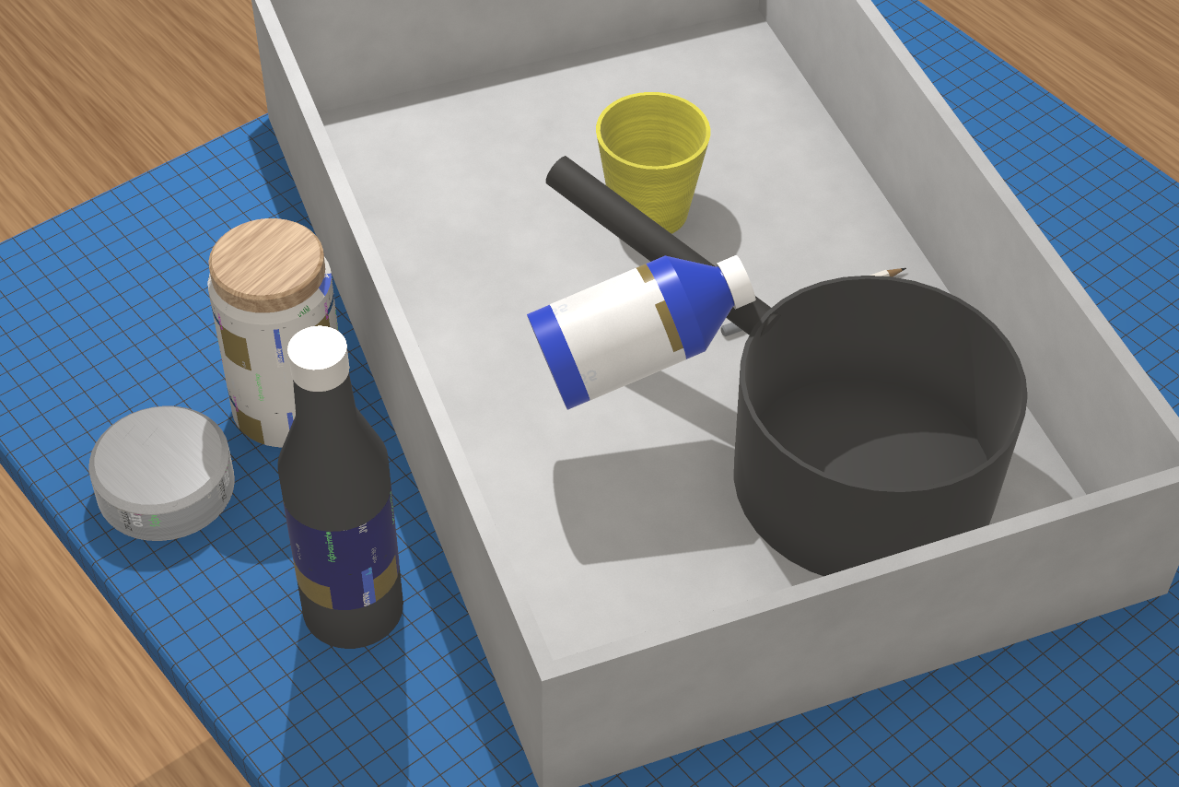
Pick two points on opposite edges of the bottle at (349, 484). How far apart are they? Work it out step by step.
Physical size ~ 5.9 cm
Endpoints: (282, 496), (390, 478)
Size in the image = sqrt((390 - 282)**2 + (496 - 478)**2) = 109 px
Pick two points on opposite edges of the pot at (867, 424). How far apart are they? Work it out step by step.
Physical size ~ 17.1 cm
Endpoints: (736, 431), (1023, 416)
Size in the image = sqrt((1023 - 736)**2 + (431 - 416)**2) = 287 px
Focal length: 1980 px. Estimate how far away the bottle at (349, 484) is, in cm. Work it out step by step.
Depth = focal length * physical size / size in the image = 1980 * 5.9 / 109 = 107.2 cm
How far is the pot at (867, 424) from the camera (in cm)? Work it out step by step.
Depth = focal length * physical size / size in the image = 1980 * 17.1 / 287 = 118.0 cm
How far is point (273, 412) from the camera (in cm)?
122.8
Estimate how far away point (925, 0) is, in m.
2.641
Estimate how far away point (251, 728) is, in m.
1.128
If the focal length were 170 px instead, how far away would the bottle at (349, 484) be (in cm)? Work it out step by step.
Depth = focal length * physical size / size in the image = 170 * 5.9 / 109 = 9.2 cm
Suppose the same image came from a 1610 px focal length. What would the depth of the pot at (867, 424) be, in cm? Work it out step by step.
Depth = focal length * physical size / size in the image = 1610 * 17.1 / 287 = 95.9 cm
